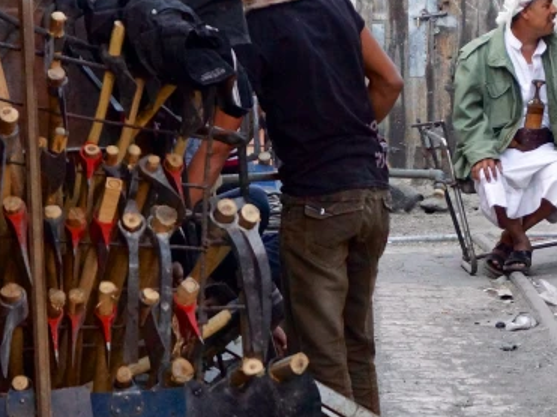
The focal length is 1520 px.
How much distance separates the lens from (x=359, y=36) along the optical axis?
497 cm

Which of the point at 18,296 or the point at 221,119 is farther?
the point at 221,119

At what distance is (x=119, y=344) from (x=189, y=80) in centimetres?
75

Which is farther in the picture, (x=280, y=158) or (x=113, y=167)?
(x=280, y=158)

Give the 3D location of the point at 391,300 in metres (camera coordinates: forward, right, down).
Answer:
(9.55, 0.71, 0.58)

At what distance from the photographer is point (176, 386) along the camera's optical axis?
416cm

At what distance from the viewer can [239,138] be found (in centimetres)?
452

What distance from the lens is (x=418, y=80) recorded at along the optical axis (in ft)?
53.0

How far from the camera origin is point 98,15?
423 cm

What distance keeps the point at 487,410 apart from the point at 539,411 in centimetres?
24

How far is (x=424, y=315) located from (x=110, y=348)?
511 centimetres

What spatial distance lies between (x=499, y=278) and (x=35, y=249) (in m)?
6.72

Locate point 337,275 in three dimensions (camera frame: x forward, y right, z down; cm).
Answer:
(492, 19, 22)

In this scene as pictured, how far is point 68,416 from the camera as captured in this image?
4.02m

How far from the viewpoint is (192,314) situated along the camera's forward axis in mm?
4230

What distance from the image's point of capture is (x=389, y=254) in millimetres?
11743

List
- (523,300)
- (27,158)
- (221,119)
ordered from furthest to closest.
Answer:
(523,300), (221,119), (27,158)

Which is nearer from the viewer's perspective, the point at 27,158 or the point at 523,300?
the point at 27,158

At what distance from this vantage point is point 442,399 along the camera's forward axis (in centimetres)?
706

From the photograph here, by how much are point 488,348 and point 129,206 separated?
4338 millimetres

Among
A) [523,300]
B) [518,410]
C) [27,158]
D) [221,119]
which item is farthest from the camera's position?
[523,300]

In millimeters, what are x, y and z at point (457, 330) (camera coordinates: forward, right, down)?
(8642, 1017, 697)

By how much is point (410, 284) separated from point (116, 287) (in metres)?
6.20
